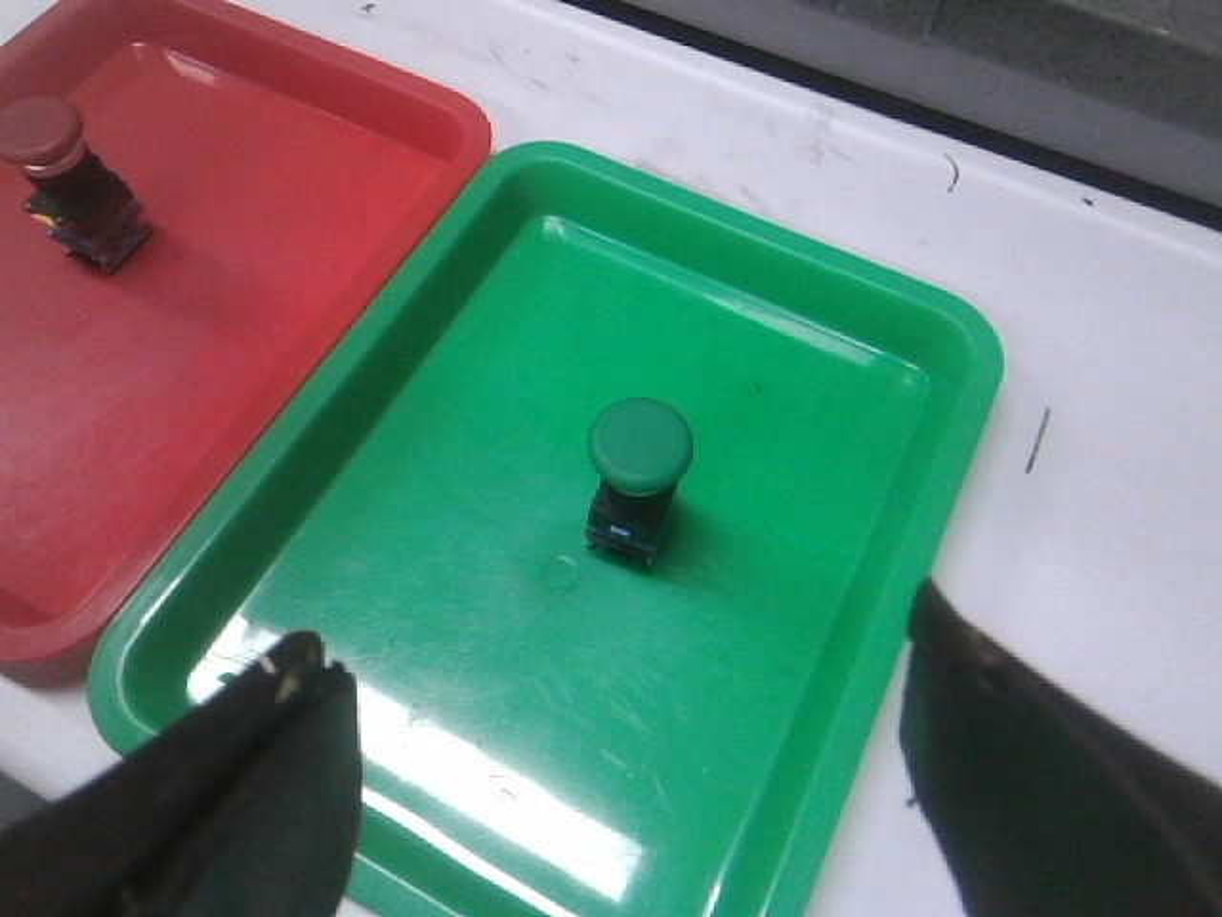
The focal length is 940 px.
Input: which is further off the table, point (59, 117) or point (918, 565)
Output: point (59, 117)
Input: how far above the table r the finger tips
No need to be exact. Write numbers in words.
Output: twenty-five centimetres
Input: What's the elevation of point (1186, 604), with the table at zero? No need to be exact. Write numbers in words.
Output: zero centimetres
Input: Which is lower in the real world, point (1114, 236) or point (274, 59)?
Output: point (1114, 236)
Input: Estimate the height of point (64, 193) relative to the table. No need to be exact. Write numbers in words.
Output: five centimetres
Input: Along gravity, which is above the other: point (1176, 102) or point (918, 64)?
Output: point (1176, 102)
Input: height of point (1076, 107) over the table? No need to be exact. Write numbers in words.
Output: four centimetres
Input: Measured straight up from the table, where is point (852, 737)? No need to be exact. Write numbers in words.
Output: three centimetres
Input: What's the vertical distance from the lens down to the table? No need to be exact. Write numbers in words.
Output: thirty-six centimetres
